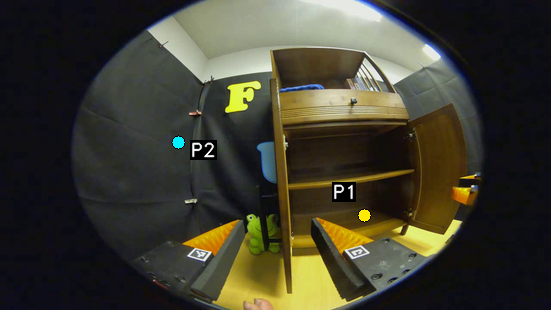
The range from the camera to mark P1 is 60.6 centimetres.
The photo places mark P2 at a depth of 72.8 centimetres.
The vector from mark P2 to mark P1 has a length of 124.2 centimetres.
